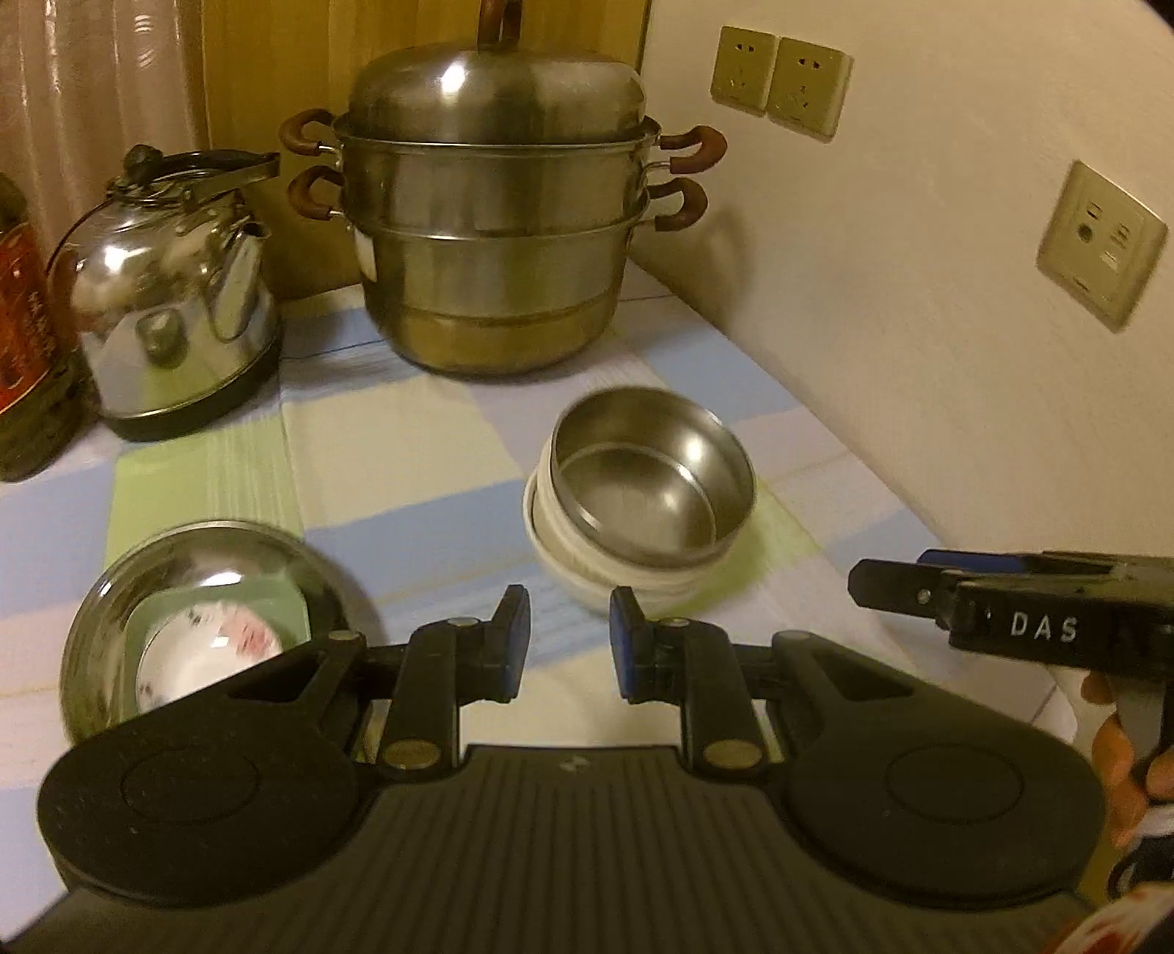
teleop here, will the shiny steel bowl at (650,475) fit between the pads at 20 centimetres open?
yes
